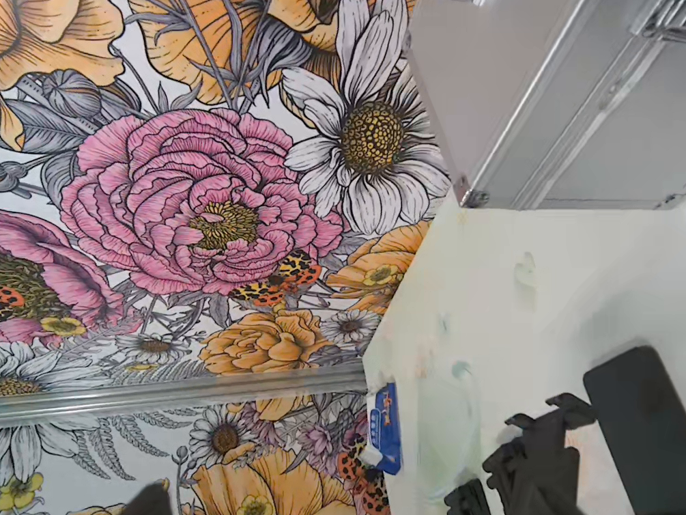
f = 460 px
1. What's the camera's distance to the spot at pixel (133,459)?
About 89.5 centimeters
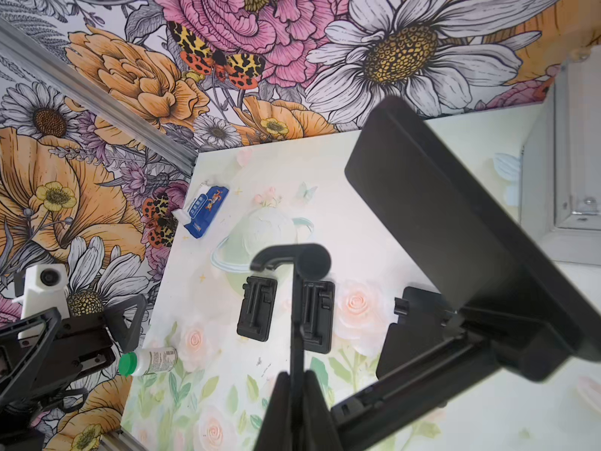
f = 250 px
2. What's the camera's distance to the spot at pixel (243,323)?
About 48.4 centimeters
